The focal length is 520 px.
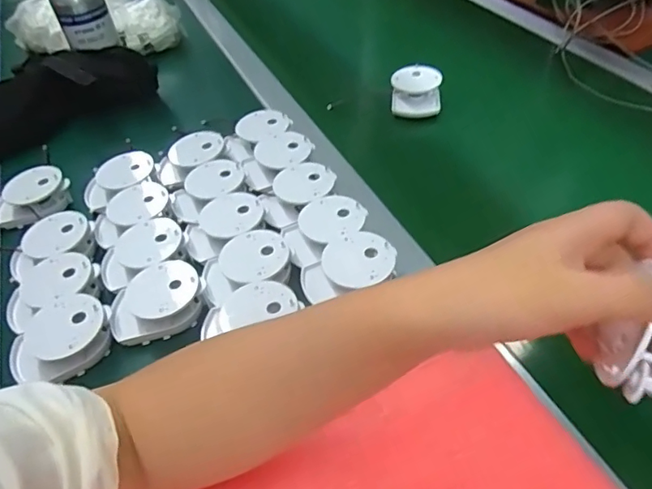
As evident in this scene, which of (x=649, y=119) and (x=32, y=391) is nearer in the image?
(x=32, y=391)

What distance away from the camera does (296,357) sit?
0.282 m

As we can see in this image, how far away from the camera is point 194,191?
556 millimetres

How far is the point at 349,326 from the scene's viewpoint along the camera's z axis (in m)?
0.262

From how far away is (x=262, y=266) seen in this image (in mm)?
459

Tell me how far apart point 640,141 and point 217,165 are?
2.099 feet

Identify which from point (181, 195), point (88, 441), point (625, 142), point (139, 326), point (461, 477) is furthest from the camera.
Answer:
point (625, 142)

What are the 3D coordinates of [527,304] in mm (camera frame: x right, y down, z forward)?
(90, 27, 233)

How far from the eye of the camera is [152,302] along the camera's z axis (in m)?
0.442

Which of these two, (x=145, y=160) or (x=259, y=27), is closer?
(x=145, y=160)

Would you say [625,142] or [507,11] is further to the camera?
[507,11]

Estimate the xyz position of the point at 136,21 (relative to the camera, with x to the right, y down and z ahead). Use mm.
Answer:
(-302, -356, 833)

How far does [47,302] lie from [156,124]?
1.354 ft

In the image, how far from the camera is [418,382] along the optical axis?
0.375 metres

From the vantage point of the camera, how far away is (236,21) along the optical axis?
1.311 m

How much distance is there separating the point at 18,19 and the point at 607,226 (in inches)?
37.65

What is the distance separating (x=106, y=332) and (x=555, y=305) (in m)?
0.367

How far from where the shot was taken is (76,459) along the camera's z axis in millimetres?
257

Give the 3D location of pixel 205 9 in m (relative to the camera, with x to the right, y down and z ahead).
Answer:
(-0.260, -0.508, 1.128)

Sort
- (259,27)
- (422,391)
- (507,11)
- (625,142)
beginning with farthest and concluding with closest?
(259,27) → (507,11) → (625,142) → (422,391)

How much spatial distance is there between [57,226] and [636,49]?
0.813m

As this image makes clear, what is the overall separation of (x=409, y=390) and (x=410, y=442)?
1.41 inches

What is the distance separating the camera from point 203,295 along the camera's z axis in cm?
45.9
